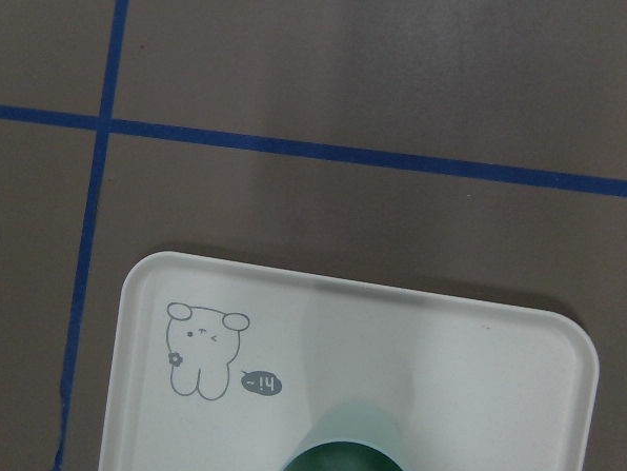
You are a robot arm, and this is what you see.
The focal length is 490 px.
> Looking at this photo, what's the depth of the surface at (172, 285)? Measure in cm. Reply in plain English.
In this image, the depth of the surface at (172, 285) is roughly 33.9cm.
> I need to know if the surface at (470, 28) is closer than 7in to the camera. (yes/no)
no
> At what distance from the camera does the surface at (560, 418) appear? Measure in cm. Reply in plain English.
The surface at (560, 418) is at a depth of 30.2cm.
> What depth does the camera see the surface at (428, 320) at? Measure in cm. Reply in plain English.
The z-distance from the camera to the surface at (428, 320) is 31.2cm.
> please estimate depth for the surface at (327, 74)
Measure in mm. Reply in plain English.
Along the camera's viewing axis, the surface at (327, 74) is 321mm out.
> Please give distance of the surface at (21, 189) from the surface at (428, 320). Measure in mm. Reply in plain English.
The vector from the surface at (21, 189) to the surface at (428, 320) has a length of 307mm.
